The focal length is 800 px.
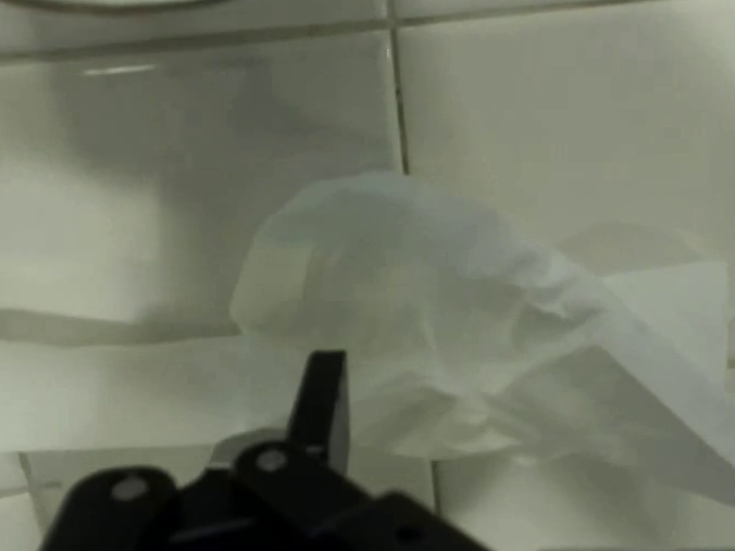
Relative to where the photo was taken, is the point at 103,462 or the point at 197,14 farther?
the point at 103,462

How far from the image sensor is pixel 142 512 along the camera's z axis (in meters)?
0.103

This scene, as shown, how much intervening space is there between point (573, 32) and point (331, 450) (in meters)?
0.132

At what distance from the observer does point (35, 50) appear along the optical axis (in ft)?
0.629

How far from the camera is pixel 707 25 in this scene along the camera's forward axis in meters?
0.208

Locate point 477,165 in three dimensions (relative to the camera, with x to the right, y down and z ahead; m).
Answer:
(0.030, -0.029, 0.212)

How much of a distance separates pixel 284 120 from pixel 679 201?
0.370ft

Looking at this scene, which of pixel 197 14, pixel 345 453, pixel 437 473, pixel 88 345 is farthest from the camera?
pixel 437 473

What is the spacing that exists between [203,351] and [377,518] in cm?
12.5

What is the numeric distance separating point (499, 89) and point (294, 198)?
0.201ft

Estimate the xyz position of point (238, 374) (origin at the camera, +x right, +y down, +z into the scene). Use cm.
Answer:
(-3.3, 2.6, 20.9)

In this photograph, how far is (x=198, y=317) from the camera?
0.216 metres

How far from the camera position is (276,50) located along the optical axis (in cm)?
19.7

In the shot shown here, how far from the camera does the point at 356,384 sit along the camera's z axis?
193mm

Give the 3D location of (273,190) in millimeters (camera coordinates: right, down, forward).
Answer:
(-24, -22, 208)

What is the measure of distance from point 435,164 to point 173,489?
0.125m

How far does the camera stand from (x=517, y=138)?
21.1 centimetres

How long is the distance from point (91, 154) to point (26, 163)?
0.015 meters

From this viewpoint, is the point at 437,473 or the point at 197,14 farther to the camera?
the point at 437,473

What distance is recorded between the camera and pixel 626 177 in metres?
0.218

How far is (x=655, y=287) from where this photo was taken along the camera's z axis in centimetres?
22.5

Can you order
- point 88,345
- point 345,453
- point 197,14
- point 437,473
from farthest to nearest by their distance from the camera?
point 437,473 → point 88,345 → point 197,14 → point 345,453

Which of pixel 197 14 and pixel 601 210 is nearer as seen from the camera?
pixel 197 14
